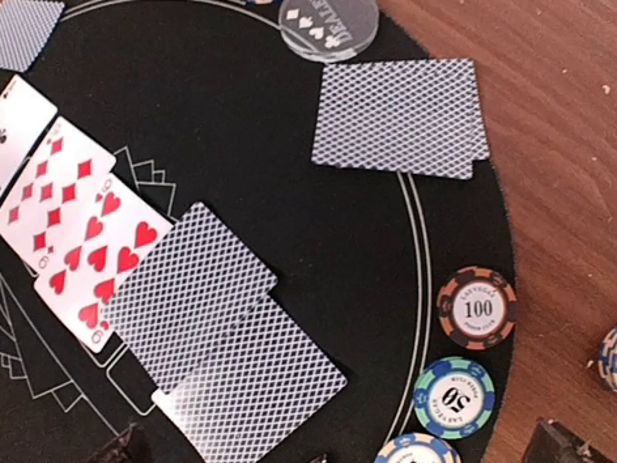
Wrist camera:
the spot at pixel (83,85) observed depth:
25.7 centimeters
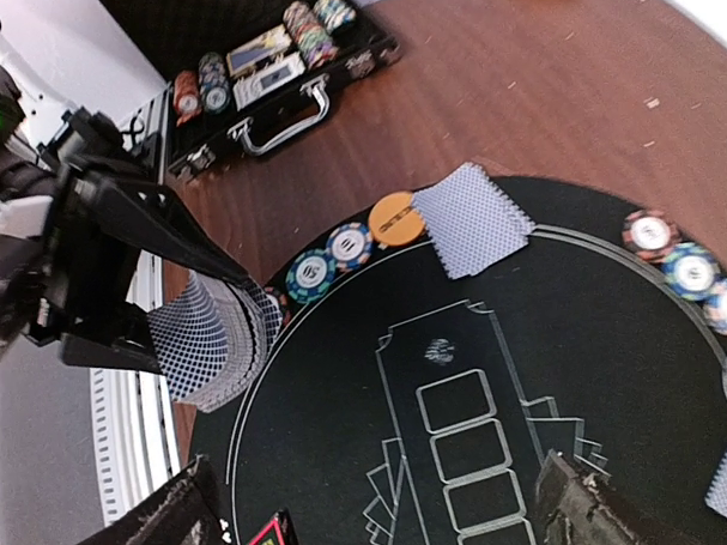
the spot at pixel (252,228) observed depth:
38.3 centimeters
